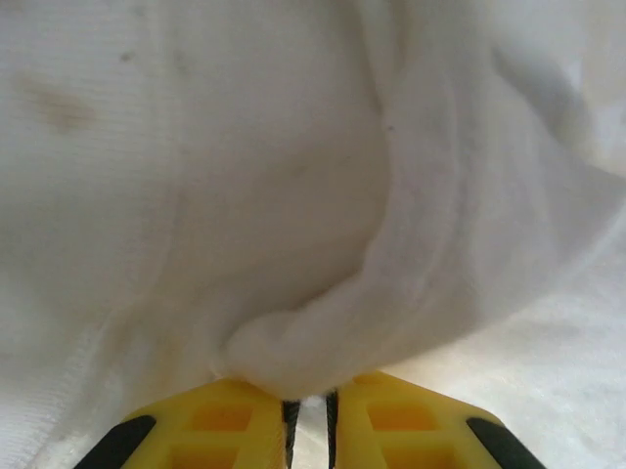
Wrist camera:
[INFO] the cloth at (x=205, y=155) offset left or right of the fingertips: 2.0 cm left.
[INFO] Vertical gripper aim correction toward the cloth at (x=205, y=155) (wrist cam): Up.
